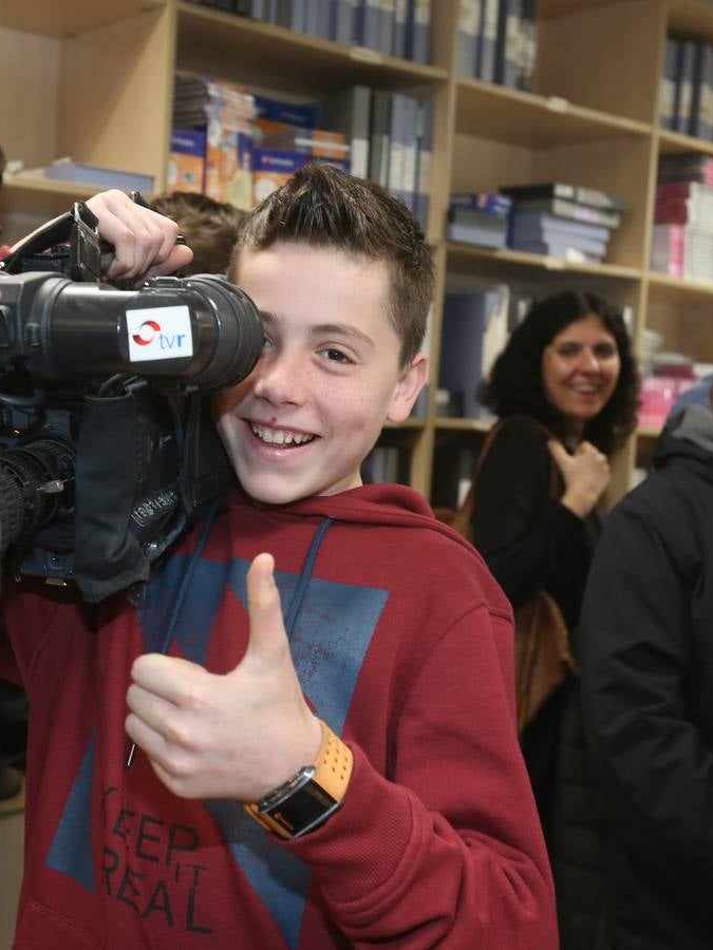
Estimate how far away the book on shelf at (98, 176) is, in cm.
256.6
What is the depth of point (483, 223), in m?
3.314
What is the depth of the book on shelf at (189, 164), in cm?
275.0
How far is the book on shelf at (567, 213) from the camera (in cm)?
351.2
